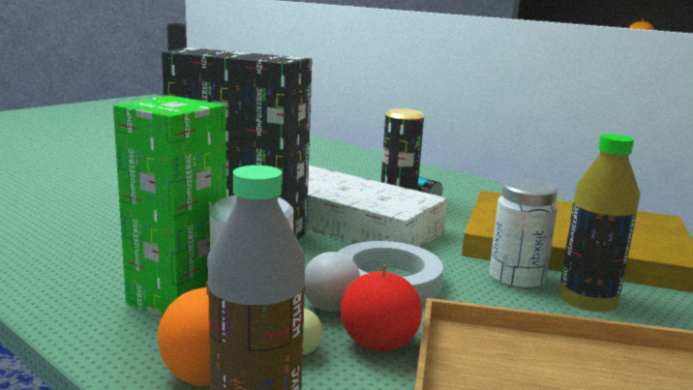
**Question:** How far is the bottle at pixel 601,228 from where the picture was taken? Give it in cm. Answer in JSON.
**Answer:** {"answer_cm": 63.9}

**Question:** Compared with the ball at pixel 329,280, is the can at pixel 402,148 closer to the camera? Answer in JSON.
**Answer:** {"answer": false}

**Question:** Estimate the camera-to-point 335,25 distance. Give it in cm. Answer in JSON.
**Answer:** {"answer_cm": 139.3}

